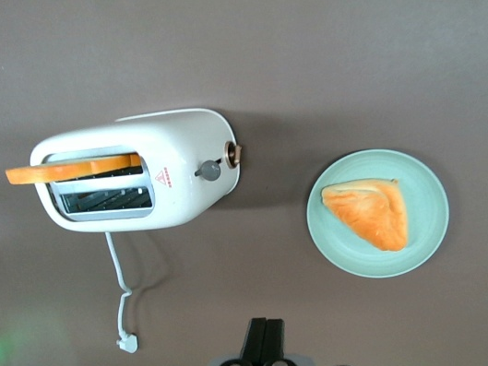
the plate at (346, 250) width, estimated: 201mm
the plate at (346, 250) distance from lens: 555mm
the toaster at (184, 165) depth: 398mm
